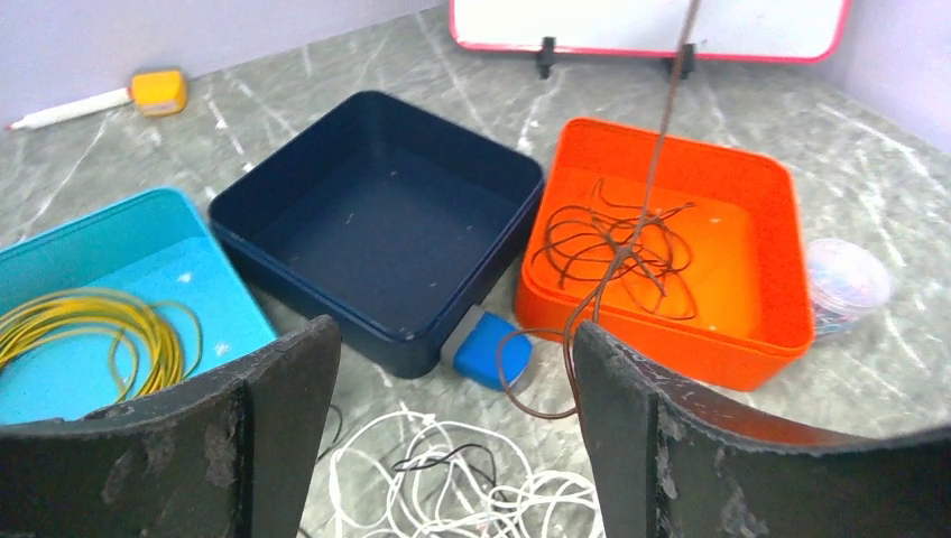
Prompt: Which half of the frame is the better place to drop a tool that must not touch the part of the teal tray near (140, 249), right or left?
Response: right

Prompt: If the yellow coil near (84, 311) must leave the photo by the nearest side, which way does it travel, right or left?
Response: left

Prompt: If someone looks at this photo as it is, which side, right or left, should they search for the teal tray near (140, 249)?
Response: left

